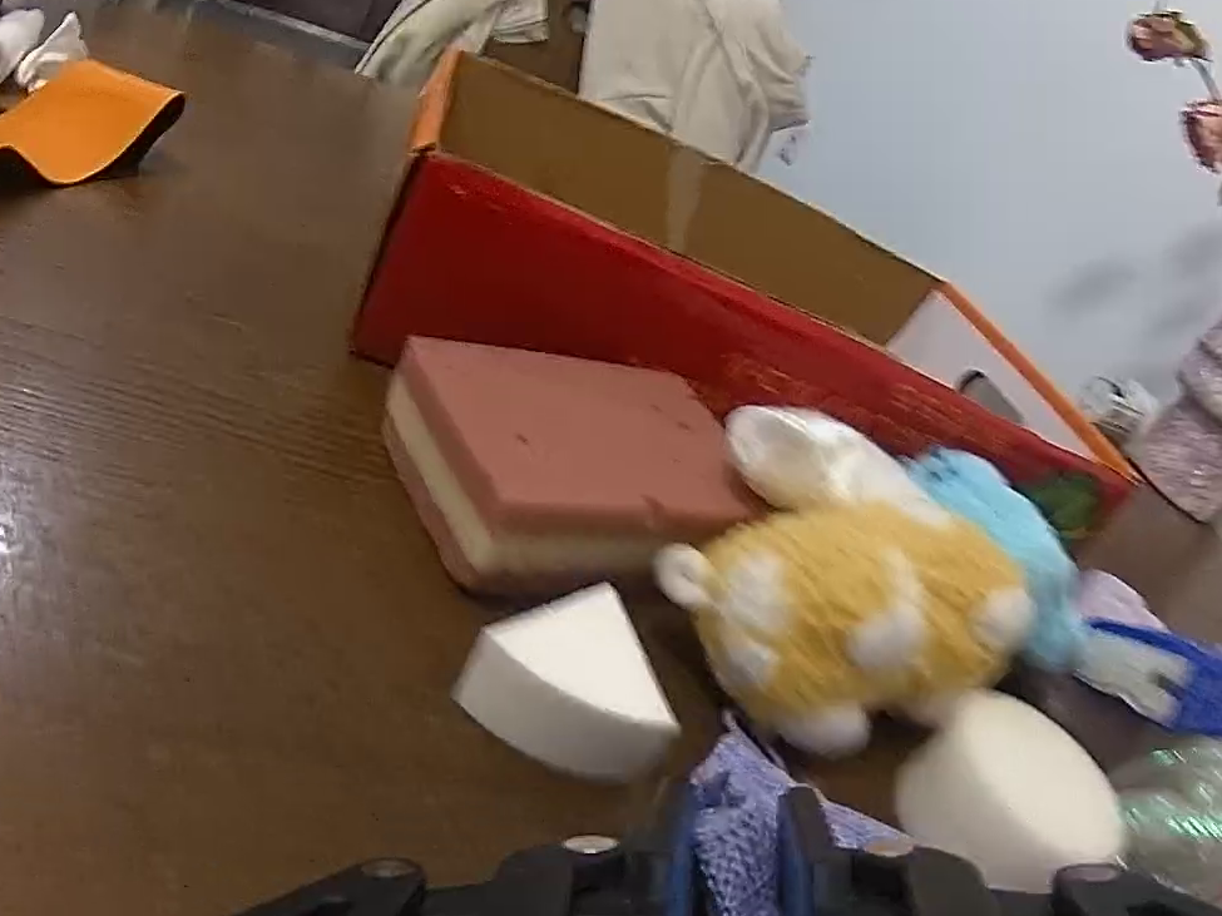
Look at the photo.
With pixel columns counted from the left edge, is the yellow plush toy's column minus the centre column negative or positive?
positive
Bucketing x into two bins where bin 0 is the right half, which does the yellow plush toy fall in, column 0 or column 1?
column 0
